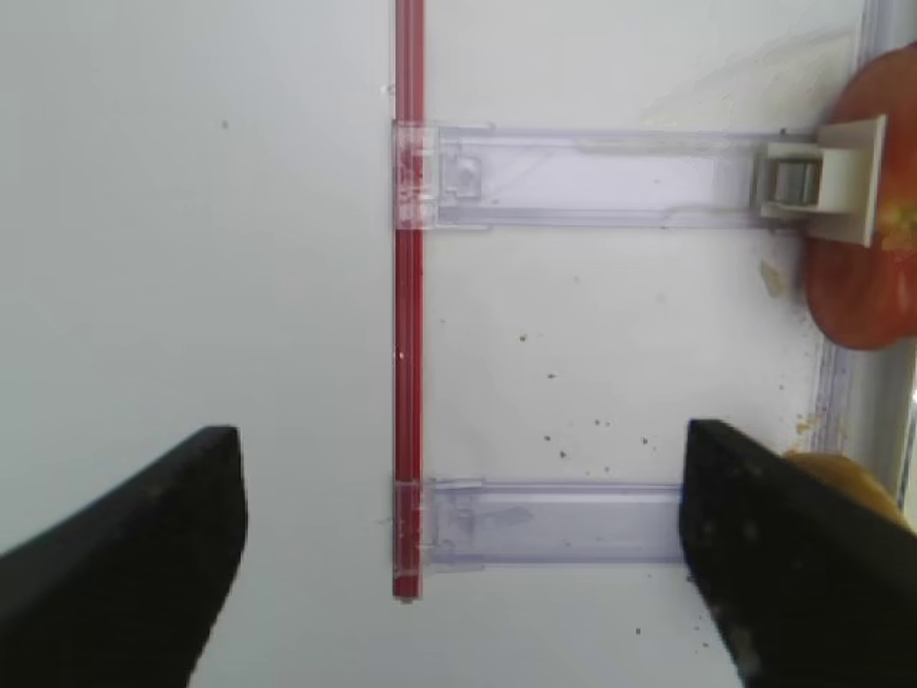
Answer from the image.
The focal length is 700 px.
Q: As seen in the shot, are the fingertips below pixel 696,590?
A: no
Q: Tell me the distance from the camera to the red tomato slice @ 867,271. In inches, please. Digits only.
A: 8.7
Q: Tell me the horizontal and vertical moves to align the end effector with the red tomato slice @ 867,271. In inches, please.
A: 5.0 to the right and 0.0 up
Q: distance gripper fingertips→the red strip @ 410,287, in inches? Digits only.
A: 5.9
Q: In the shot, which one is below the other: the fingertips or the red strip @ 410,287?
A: the fingertips
